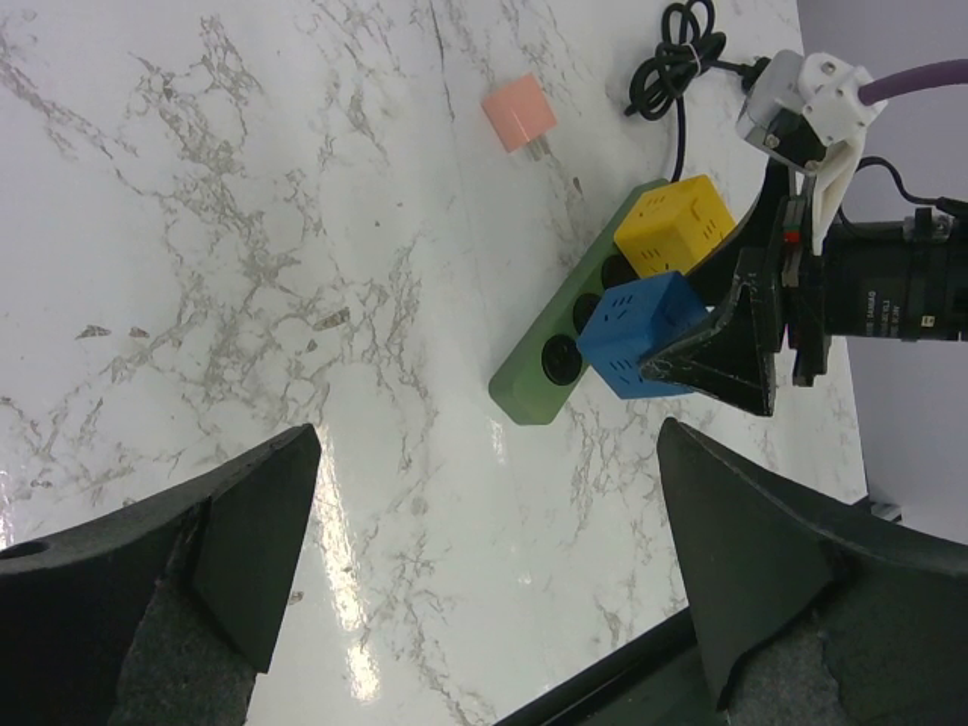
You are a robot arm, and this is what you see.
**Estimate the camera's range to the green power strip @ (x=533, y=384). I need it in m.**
Depth: 0.416 meters.

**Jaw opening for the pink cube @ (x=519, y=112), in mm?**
That'd be about 43 millimeters.

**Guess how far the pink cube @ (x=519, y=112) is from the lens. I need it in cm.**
Maybe 42.7 centimeters.

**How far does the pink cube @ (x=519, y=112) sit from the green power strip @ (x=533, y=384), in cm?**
About 19.7 centimeters.

